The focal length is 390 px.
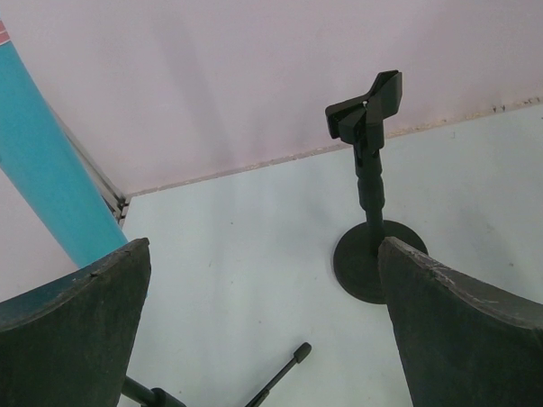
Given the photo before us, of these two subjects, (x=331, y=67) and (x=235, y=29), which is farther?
(x=331, y=67)

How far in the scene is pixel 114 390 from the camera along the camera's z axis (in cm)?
11.5

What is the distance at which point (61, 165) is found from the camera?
0.620 ft

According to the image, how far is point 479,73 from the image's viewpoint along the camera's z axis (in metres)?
0.555

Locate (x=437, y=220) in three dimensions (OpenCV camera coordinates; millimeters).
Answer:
(206, 21, 483)

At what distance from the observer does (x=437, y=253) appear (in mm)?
453

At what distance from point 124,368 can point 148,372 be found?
1.230 feet

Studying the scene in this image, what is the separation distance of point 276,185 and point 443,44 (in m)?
0.304

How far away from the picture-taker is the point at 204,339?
46.3 centimetres

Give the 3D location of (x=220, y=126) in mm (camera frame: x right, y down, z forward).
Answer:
(-81, -121, 609)

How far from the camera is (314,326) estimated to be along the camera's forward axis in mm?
437

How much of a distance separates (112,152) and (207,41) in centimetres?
25.8

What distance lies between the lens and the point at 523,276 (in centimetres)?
40.9

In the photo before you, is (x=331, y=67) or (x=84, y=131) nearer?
(x=331, y=67)

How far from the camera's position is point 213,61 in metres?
0.530

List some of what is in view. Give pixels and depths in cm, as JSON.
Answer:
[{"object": "clip stand", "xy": [371, 163], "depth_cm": 33.8}]

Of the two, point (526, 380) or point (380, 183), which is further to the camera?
point (380, 183)

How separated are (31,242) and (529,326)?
1.940 feet
